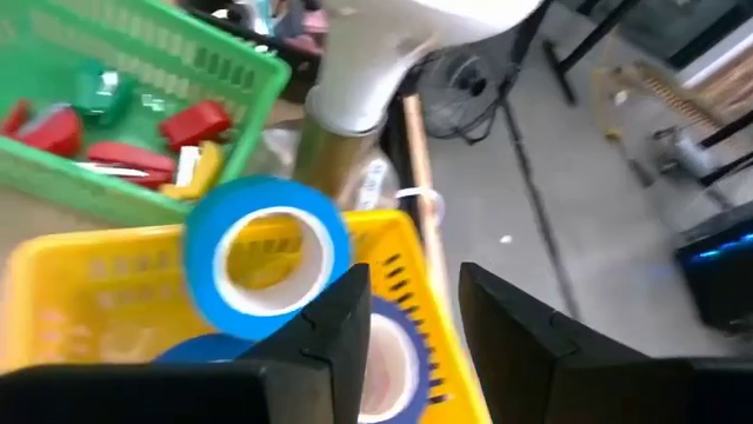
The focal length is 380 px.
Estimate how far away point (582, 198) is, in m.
2.259
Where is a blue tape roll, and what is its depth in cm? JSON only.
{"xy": [247, 312], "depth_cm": 13.5}
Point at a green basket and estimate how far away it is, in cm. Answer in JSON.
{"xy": [192, 65], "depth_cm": 22.4}
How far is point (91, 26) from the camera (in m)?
0.207
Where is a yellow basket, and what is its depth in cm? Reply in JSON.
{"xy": [98, 302], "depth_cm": 15.4}
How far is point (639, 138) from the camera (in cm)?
320.0
